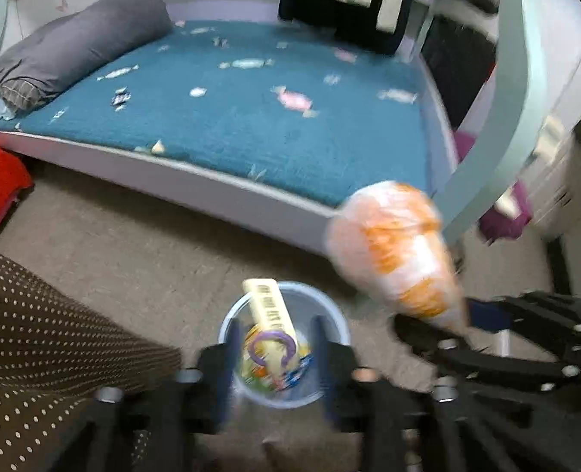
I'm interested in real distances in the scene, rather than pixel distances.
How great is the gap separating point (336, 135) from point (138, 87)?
615 mm

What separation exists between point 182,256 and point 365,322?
0.622 metres

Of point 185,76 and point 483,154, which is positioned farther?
point 185,76

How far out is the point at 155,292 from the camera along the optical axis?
2.386 feet

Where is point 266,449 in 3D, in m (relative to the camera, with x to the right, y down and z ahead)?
(-0.055, 0.567, 0.535)

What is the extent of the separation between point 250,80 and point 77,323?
71.2 centimetres

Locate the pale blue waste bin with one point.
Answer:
[229, 322]

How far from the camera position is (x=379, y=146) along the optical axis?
52.8cm

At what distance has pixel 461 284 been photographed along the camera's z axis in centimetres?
89.8

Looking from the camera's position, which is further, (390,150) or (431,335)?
(390,150)

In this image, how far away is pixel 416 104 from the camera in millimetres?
711

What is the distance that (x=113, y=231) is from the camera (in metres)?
0.814

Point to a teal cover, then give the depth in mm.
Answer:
(254,114), 550 mm

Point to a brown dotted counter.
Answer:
(5, 315)

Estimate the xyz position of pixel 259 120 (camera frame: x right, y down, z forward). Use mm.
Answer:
(-65, -253, 536)

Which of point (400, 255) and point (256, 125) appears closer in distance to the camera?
point (400, 255)

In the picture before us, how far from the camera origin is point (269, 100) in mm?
591

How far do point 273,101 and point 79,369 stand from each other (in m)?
0.648

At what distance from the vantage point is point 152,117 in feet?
1.727

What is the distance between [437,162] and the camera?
49.2cm
